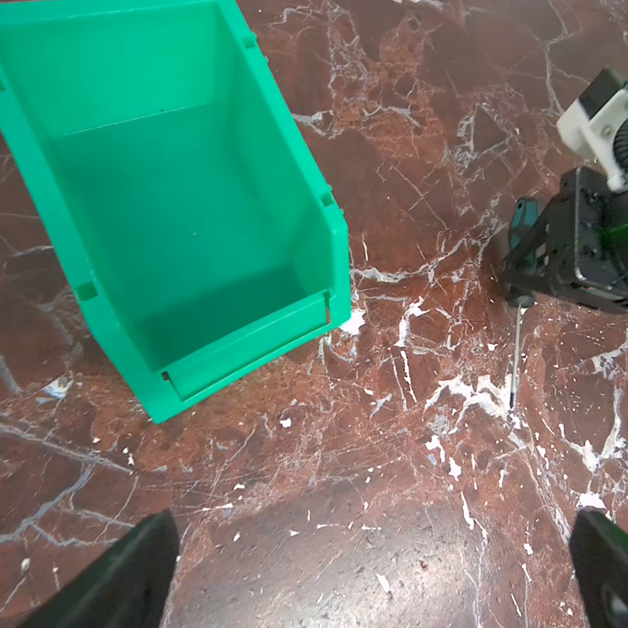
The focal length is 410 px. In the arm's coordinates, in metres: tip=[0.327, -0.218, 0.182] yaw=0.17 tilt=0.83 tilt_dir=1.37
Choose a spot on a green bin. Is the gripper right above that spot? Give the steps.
Green bin: pixel (180, 191)
Where the gripper would land: (265, 478)
Error right in the picture ≈ -0.066 m
Error up in the picture ≈ 0.166 m
Picture right, in the arm's axes = (cos(yaw), sin(yaw)) = (cos(0.17), sin(0.17)) = (0.986, 0.169)
Picture up, in the arm's axes = (-sin(yaw), cos(yaw)) = (-0.169, 0.986)
Move = error right × picture right + error up × picture up = -0.066 × (0.986, 0.169) + 0.166 × (-0.169, 0.986) = (-0.093, 0.153) m
Target = tip + move = (0.327, -0.218) + (-0.093, 0.153) = (0.234, -0.065) m
Distance to move = √((-0.093)² + 0.153²) = 0.179 m
Lined up (within 0.02 m)? 0.179 ≥ 0.02, so no
